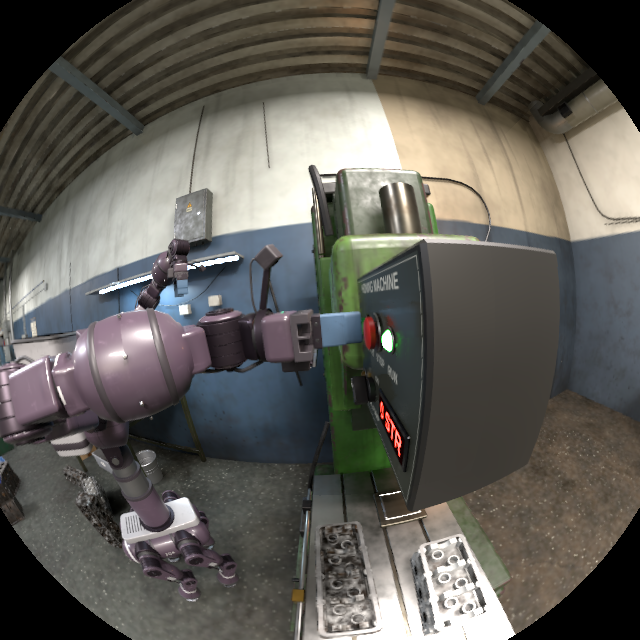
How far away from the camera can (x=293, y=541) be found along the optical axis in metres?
0.932

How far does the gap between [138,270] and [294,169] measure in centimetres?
176.1

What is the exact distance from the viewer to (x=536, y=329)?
4.24 inches

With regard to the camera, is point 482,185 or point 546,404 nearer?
point 546,404

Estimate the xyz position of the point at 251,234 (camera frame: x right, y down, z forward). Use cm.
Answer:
(-54.0, -67.4, 161.9)

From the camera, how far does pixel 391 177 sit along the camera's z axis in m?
0.589

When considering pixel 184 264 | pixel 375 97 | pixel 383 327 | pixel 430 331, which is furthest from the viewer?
pixel 375 97

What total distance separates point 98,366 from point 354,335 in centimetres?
28.8

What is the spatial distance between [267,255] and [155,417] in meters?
2.596

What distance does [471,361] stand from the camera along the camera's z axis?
11.1cm

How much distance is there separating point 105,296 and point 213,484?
2.297 meters

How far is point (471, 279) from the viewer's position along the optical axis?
0.106 m

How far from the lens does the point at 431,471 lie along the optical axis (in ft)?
0.390

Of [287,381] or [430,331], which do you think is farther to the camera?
[287,381]

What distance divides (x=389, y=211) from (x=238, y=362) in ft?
1.599

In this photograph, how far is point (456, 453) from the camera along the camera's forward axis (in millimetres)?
117

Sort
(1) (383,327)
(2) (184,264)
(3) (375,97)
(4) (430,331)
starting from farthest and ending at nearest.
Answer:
(3) (375,97) > (2) (184,264) > (1) (383,327) > (4) (430,331)

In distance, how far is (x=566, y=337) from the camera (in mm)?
1626

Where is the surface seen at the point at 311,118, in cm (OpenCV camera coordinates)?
(-8.0, -189.1, 149.4)

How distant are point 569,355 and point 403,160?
330.0 centimetres

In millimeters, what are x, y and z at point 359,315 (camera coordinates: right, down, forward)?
(49, -6, 272)

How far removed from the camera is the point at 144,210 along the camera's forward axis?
160.3 cm

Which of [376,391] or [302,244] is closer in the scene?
[376,391]
